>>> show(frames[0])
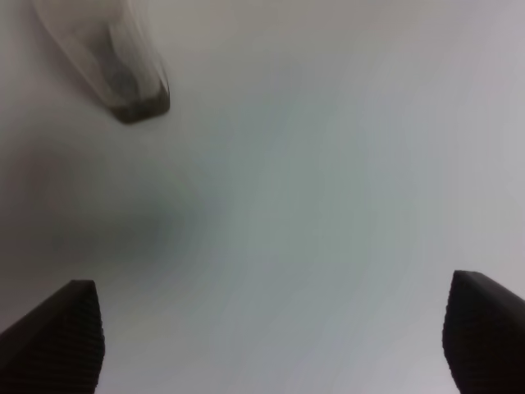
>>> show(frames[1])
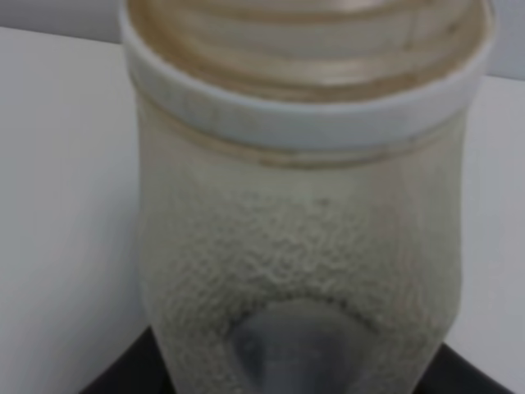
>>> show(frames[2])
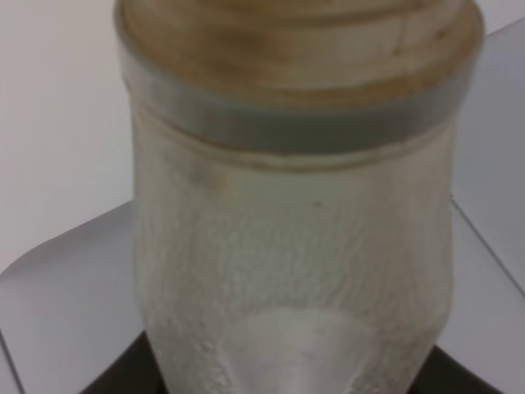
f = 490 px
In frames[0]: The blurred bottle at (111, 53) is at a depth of 268 millimetres.
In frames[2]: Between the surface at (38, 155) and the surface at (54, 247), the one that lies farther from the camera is the surface at (54, 247).
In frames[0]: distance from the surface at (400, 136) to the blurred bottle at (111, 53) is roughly 187 millimetres
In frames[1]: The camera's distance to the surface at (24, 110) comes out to 258 millimetres.
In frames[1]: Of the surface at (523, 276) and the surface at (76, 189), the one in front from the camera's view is the surface at (523, 276).
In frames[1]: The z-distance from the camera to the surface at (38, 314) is 174 millimetres.
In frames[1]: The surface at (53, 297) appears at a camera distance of 179 millimetres.
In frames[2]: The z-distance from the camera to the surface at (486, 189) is 462 millimetres.
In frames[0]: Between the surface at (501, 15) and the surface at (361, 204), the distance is 174 millimetres.
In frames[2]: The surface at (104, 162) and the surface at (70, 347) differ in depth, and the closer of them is the surface at (104, 162).
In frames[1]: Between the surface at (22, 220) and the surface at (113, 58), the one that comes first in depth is the surface at (22, 220).
